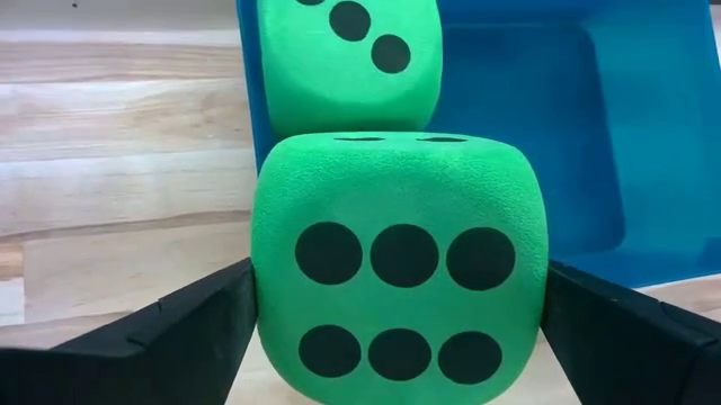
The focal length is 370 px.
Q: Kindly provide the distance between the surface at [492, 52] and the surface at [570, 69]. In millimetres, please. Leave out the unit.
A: 59
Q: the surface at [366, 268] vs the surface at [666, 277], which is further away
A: surface at [666, 277]
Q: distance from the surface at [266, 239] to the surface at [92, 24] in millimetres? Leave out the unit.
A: 211
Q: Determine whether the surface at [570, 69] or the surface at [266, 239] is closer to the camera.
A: surface at [266, 239]
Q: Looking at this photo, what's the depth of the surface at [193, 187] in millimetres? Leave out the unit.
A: 212
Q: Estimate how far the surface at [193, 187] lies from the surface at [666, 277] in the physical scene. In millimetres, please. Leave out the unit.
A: 304
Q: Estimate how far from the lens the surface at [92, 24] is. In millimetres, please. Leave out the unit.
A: 210
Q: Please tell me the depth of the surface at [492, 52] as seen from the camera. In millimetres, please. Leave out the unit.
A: 244
